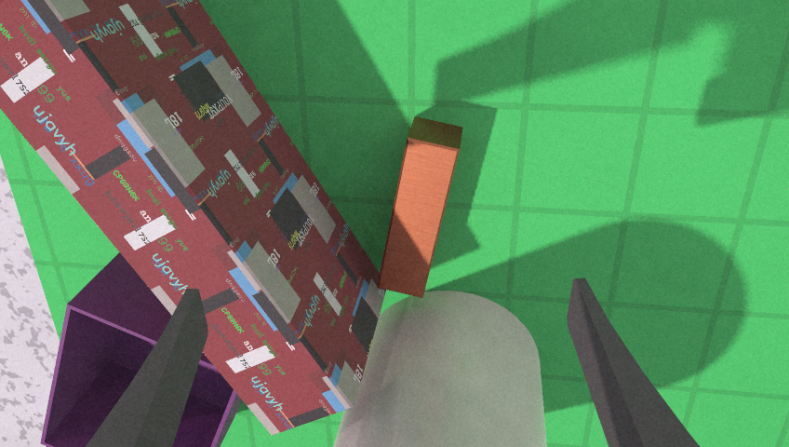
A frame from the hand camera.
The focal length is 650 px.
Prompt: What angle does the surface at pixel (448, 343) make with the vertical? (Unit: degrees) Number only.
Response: 0

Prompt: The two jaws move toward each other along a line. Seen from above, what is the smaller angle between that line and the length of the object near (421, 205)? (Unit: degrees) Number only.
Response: 78

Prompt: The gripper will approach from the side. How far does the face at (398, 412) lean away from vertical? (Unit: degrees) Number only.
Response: 0

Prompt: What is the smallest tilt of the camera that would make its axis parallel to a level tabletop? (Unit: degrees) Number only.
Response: 61

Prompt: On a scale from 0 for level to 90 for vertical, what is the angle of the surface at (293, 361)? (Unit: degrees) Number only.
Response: 0

